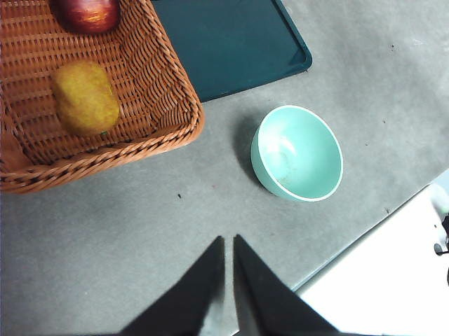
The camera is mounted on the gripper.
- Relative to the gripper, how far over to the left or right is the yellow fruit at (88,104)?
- From here, 12.6 centimetres left.
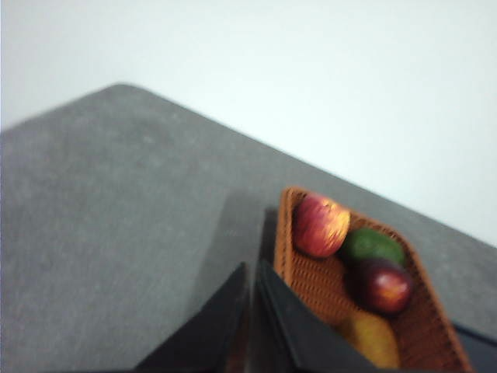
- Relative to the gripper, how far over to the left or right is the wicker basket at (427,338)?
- From here, 17.4 centimetres right.
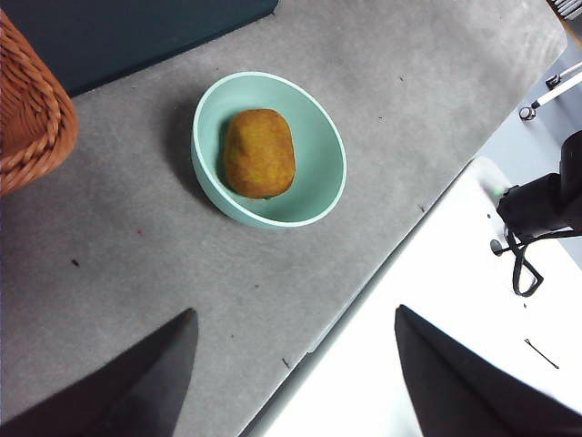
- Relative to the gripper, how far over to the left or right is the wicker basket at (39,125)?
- From here, 13.9 centimetres left.
